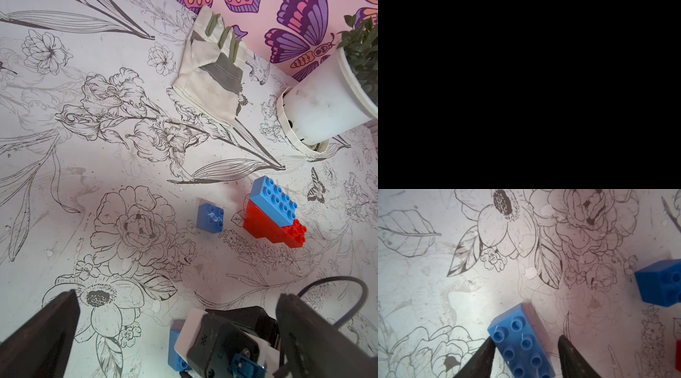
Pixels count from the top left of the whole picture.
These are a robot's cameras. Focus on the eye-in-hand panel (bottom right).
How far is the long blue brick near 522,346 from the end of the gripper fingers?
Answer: 1.9 cm.
